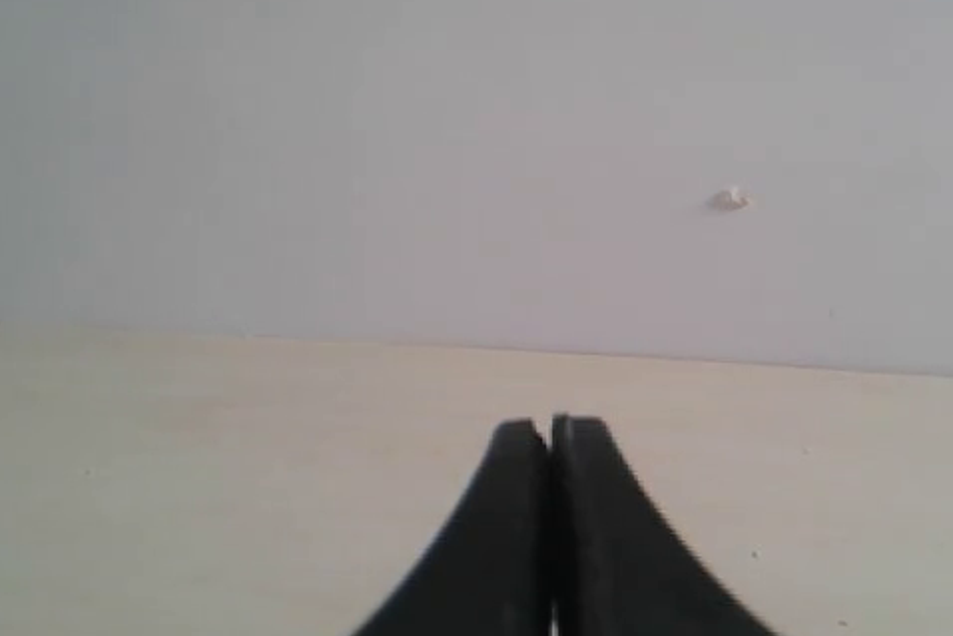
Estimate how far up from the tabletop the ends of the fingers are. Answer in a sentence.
The tips are 24.3 cm up.
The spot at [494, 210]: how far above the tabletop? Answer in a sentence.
It's 11.3 cm up.
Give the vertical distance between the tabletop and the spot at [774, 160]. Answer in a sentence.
It's 16.0 cm up.
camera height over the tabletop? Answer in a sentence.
The camera is at 31.1 cm.
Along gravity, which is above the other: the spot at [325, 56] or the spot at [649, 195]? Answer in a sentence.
The spot at [325, 56] is higher.
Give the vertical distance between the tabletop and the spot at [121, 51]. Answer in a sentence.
It's 20.6 cm up.
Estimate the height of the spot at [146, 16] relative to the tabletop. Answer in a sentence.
Its height is 22.9 cm.
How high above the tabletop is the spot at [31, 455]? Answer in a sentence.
Its height is 0.0 cm.
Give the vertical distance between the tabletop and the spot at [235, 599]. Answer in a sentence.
It's 0.0 cm up.
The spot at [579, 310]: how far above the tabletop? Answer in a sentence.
It's 3.9 cm up.
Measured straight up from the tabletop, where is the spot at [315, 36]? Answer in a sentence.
Its height is 22.4 cm.
